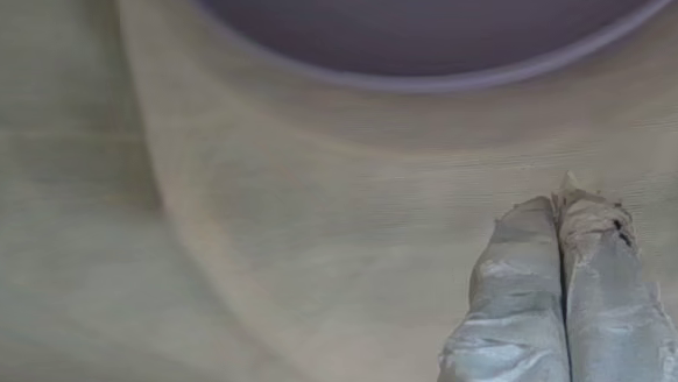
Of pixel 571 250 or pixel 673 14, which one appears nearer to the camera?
pixel 571 250

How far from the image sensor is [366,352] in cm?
26.5

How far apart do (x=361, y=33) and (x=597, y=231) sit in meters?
0.14

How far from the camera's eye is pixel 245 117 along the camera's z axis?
0.764ft

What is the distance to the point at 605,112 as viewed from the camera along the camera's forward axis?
19.6cm

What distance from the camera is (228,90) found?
0.24m

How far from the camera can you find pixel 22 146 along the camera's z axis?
0.879 feet

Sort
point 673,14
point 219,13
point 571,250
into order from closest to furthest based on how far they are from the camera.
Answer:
point 571,250
point 673,14
point 219,13

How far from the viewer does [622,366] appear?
0.08 metres

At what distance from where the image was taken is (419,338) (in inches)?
10.05

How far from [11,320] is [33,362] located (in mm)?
82

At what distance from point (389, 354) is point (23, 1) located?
172mm

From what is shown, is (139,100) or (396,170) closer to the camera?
(396,170)

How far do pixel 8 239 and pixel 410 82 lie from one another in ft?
0.47

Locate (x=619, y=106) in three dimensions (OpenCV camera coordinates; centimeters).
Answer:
(7.6, -2.3, 19.5)

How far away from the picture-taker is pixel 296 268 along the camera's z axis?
24.0 centimetres

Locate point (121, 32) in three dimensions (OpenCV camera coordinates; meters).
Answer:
(-0.068, -0.051, 0.269)

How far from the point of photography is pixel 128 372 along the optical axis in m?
0.37

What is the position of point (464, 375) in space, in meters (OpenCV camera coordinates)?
(0.014, 0.021, 0.084)

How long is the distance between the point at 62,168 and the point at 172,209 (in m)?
0.04

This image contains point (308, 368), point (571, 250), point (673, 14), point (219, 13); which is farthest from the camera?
point (308, 368)

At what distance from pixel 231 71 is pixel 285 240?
2.07 inches

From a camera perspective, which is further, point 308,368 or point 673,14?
point 308,368
